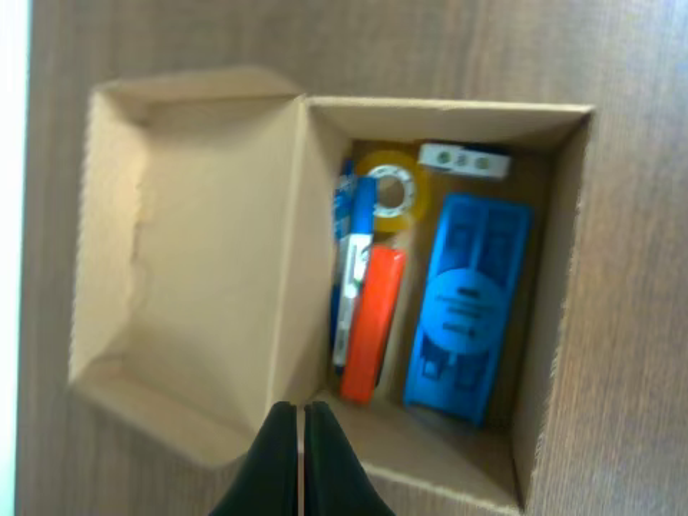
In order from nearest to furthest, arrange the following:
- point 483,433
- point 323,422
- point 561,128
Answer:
point 323,422
point 561,128
point 483,433

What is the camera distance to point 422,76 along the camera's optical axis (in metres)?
0.326

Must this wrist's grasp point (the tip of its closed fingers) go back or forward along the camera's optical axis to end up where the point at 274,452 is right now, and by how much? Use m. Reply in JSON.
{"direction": "back", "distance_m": 0.025}

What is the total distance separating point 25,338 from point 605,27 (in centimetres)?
55.1

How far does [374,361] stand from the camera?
305mm

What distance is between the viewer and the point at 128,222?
0.308 meters

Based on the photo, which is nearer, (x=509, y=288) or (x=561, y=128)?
(x=561, y=128)

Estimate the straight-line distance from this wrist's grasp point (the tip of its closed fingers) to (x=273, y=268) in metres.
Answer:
0.169

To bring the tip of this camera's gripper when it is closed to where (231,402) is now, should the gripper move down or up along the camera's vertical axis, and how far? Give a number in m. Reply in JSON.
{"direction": "down", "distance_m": 0.052}

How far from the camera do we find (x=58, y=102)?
0.415 meters

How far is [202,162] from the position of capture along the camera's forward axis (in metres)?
0.281

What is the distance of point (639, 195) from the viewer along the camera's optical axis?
296mm

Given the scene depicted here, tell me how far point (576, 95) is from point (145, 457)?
44.5 centimetres

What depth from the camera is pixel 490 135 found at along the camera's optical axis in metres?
0.271

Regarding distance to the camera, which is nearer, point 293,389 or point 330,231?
point 293,389

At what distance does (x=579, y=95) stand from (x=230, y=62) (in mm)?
252

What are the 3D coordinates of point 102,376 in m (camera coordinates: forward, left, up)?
(0.307, 0.167, -0.082)

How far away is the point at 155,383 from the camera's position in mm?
305

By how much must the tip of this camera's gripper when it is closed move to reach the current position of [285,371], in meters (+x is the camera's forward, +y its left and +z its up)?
(0.176, 0.026, -0.033)

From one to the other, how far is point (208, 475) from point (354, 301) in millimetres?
214

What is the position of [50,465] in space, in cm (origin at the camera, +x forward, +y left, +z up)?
(44.2, 29.5, -20.9)

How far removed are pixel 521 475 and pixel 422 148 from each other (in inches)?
7.77

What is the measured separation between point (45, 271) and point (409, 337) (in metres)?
0.353

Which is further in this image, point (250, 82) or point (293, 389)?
point (293, 389)

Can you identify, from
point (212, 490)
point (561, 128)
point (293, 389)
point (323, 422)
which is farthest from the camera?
point (212, 490)

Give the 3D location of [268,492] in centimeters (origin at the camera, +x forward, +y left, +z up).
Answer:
(5.9, 1.0, -3.0)

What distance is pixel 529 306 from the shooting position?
30.7 cm
